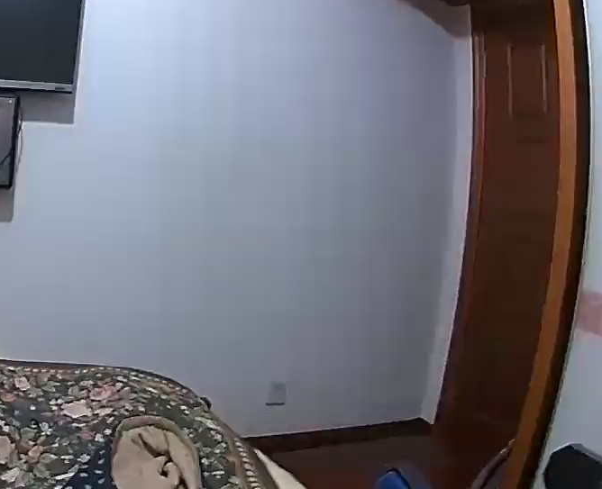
Input: From this vantage point, how far off is the spot at pixel x=167, y=140, in m?
Output: Roughly 1.80 meters
Input: nearer the camera? the spot at pixel x=541, y=226 or the spot at pixel x=69, y=487
Output: The spot at pixel x=69, y=487
Input: what is distance of the spot at pixel x=566, y=99 to the camera
Answer in m.
Output: Roughly 1.29 meters
Input: Tell me how far into the scene the spot at pixel x=10, y=200 sits, measured from the camera. Answer in m.
Output: Roughly 1.54 meters
Input: i need the depth for the spot at pixel x=238, y=352
Answer in m.
Output: Roughly 2.02 meters
